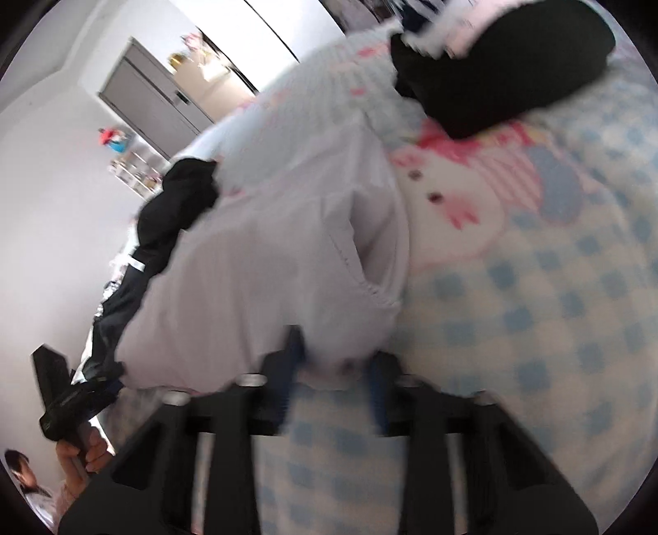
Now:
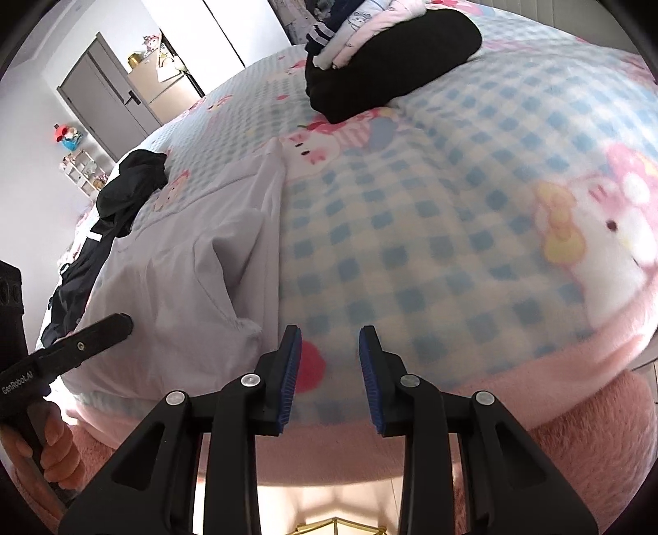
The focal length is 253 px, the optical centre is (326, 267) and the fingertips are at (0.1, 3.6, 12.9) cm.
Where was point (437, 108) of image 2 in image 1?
[620, 156]
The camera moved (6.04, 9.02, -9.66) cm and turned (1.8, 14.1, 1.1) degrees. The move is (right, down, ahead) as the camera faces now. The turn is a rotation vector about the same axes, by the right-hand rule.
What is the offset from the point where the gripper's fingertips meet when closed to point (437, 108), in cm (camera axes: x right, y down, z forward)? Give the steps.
In image 1: (620, 156)
Lens distortion: large, but it mostly cancels out here
Without the rotation = (620, 156) rotated by (-1.8, -14.1, -1.1) degrees = (501, 183)
Disparity in y = 183 - 108 = 75 px
Pixels from centre = 183 - 267 = -84 px
Depth = (focal length * move down - pixels from centre * move ahead) / disparity = (253 * 9.02 - (-84) * (-9.66)) / 75 = (2282.06 - 811.44) / 75 = 1470.62 / 75 = 19.6 cm
Right of the camera ≈ 11.0 cm
Down from the camera ≈ -15.8 cm
Offset = (right, down, depth) - fingertips = (11.0, -15.8, 19.6) - (0.1, 3.6, 12.9) = (10.9, -19.4, 6.7) cm
If I closed now, would that point be between the fingertips? no
